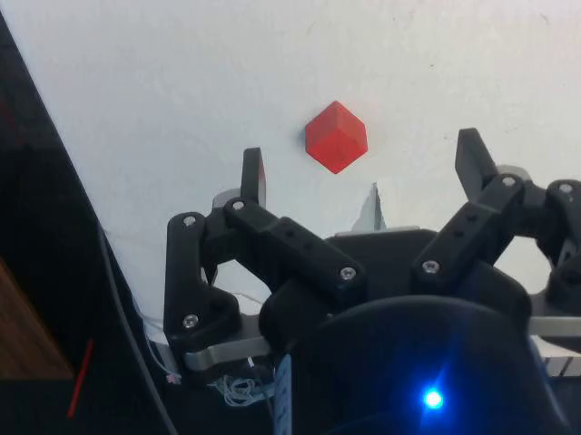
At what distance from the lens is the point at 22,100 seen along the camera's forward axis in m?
1.484

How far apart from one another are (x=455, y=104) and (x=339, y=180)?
0.164 meters

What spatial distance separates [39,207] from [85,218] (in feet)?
0.486

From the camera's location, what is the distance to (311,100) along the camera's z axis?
2.015 feet

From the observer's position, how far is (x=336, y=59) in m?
0.579

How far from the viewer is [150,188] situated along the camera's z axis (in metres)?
0.717

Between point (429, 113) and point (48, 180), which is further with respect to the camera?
point (48, 180)

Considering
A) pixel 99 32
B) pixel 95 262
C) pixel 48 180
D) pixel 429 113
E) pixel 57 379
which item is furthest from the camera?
pixel 48 180

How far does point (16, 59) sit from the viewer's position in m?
1.403

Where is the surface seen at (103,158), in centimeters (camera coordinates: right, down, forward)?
(-23.1, -8.5, 68.1)

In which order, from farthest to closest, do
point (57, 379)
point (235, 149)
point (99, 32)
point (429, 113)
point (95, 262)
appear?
point (95, 262) → point (57, 379) → point (235, 149) → point (429, 113) → point (99, 32)

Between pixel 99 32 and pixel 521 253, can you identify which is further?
pixel 521 253

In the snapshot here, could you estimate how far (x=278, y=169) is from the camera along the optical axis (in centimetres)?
68.6

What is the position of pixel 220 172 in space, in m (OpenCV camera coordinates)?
(-0.091, -0.069, 0.693)

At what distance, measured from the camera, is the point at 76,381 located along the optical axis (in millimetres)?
1129

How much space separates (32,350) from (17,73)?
74.4 centimetres

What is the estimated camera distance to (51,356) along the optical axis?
1114mm

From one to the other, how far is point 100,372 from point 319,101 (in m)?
0.813

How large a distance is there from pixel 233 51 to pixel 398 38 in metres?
0.168

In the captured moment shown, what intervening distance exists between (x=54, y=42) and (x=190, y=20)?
14.6 cm

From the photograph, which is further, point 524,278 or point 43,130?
point 43,130

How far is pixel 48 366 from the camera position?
3.703 feet

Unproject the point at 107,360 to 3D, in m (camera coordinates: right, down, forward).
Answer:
(-0.385, 0.278, 1.159)
